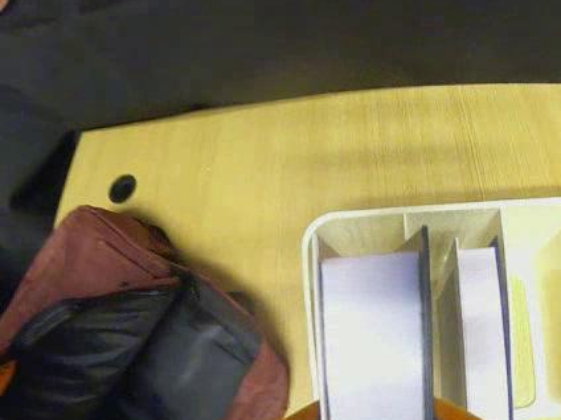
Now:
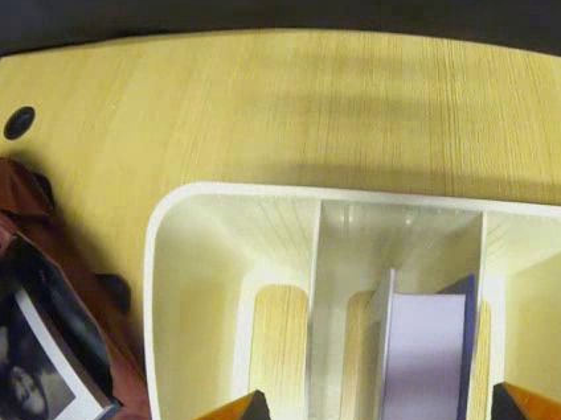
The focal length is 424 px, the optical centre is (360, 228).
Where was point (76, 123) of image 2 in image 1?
[177, 184]
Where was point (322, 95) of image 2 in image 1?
[375, 141]
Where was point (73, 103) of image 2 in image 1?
[169, 168]
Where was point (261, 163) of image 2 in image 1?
[339, 195]
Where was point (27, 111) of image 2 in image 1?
[126, 178]
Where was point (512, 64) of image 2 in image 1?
[512, 95]
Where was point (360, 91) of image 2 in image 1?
[403, 135]
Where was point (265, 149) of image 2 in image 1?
[340, 185]
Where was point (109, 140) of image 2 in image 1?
[211, 192]
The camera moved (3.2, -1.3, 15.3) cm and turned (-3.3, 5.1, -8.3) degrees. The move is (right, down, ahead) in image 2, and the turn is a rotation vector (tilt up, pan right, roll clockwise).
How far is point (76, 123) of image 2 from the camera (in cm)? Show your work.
Match in image 1: (177, 184)
Lens distortion: too large to triangulate
Depth by eye ≈ 43.6 cm
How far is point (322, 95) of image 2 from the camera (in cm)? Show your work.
Match in image 1: (375, 141)
Lens distortion: too large to triangulate
Depth by eye ≈ 42.9 cm
